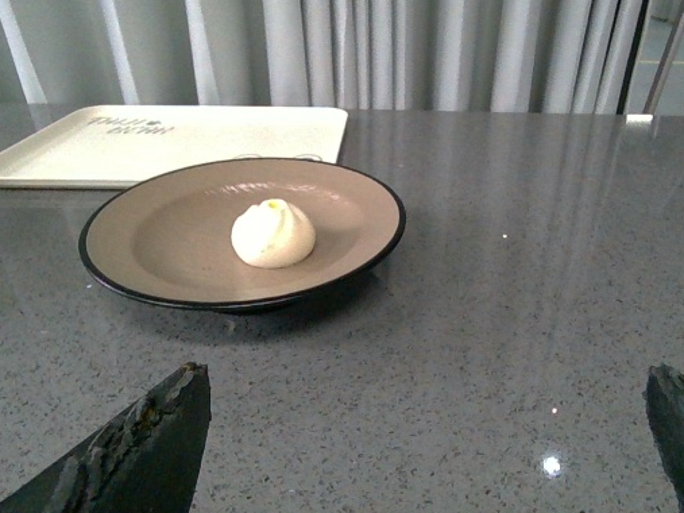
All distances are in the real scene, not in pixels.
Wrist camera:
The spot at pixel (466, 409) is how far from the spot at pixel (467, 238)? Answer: Best guess: 197 millimeters.
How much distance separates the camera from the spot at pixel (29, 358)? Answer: Around 335 millimeters.
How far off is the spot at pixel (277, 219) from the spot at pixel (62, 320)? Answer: Straight line: 158 millimeters.
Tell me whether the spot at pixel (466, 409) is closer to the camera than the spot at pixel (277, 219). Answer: yes
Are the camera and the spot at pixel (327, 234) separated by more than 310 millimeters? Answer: yes
